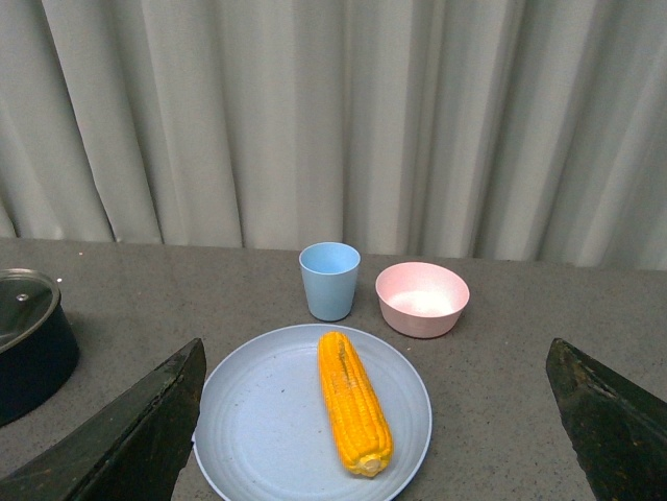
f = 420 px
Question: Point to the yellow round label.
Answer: The camera can't see the yellow round label from here.

Question: Find the corn. Give the pixel, then the depth in inches.
Answer: (354, 402), 14.7 in

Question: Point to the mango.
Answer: The camera can't see the mango from here.

